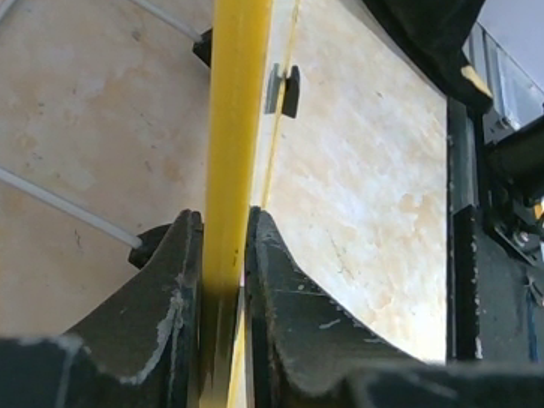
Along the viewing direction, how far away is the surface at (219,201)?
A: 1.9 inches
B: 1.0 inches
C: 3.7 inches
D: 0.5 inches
C
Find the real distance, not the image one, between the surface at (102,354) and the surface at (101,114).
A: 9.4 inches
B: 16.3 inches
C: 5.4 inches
A
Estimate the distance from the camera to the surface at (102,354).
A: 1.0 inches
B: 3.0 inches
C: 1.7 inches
B
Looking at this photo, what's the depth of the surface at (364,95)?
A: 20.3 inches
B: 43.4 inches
A
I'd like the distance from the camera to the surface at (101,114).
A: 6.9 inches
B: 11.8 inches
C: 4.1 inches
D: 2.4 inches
B
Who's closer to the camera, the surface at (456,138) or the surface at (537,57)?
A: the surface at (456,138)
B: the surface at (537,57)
A
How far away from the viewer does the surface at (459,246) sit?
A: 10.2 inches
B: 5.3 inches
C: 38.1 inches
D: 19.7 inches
D
